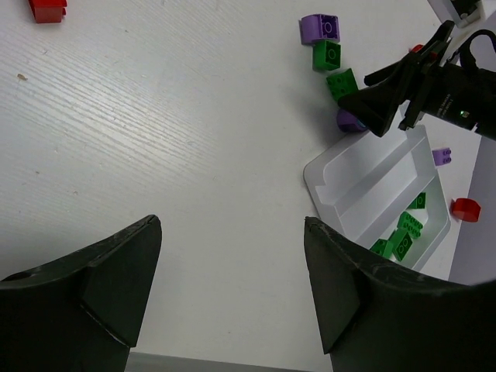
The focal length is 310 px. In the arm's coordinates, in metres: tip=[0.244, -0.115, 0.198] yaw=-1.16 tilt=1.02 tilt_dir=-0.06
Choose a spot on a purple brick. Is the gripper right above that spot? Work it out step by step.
Purple brick: at (349, 123)
Spot straight below the gripper: (128, 202)
Error right in the image ≈ 0.302 m
Error up in the image ≈ 0.104 m
Image right, in the arm's axes = (cos(yaw), sin(yaw)) = (cos(-1.16), sin(-1.16)) = (0.399, -0.917)
Image up, in the arm's axes = (-sin(yaw), cos(yaw)) = (0.917, 0.399)
Move = error right · image right + error up · image up = 0.302 · (0.399, -0.917) + 0.104 · (0.917, 0.399) = (0.216, -0.235) m
Goal = tip + move = (0.244, -0.115) + (0.216, -0.235) = (0.460, -0.350) m
Length of the move = √(0.216² + (-0.235)²) = 0.319 m
Lined up (within 0.02 m)? 0.319 ≥ 0.02, so no
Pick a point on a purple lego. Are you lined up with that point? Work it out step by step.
Purple lego: at (318, 26)
Spot straight below the gripper: (128, 202)
Error right in the image ≈ 0.234 m
Error up in the image ≈ 0.225 m
Image right, in the arm's axes = (cos(yaw), sin(yaw)) = (cos(-1.16), sin(-1.16)) = (0.399, -0.917)
Image up, in the arm's axes = (-sin(yaw), cos(yaw)) = (0.917, 0.399)
Move = error right · image right + error up · image up = 0.234 · (0.399, -0.917) + 0.225 · (0.917, 0.399) = (0.300, -0.125) m
Goal = tip + move = (0.244, -0.115) + (0.300, -0.125) = (0.544, -0.240) m
Length of the move = √(0.300² + (-0.125)²) = 0.325 m
Lined up (within 0.02 m)? 0.325 ≥ 0.02, so no
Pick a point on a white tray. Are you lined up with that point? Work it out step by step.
White tray: at (366, 180)
Spot straight below the gripper: (128, 202)
Error right in the image ≈ 0.363 m
Error up in the image ≈ 0.023 m
Image right, in the arm's axes = (cos(yaw), sin(yaw)) = (cos(-1.16), sin(-1.16)) = (0.399, -0.917)
Image up, in the arm's axes = (-sin(yaw), cos(yaw)) = (0.917, 0.399)
Move = error right · image right + error up · image up = 0.363 · (0.399, -0.917) + 0.023 · (0.917, 0.399) = (0.166, -0.324) m
Goal = tip + move = (0.244, -0.115) + (0.166, -0.324) = (0.410, -0.439) m
Length of the move = √(0.166² + (-0.324)²) = 0.364 m
Lined up (within 0.02 m)? 0.364 ≥ 0.02, so no
